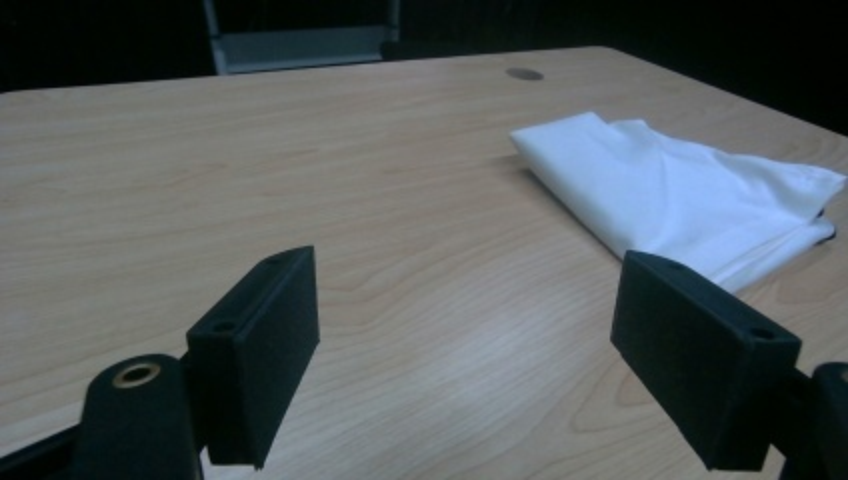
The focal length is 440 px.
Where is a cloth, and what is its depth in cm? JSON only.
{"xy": [679, 197], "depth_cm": 30.3}
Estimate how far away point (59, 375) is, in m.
0.184
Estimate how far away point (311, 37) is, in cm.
182.0
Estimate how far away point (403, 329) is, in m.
0.221
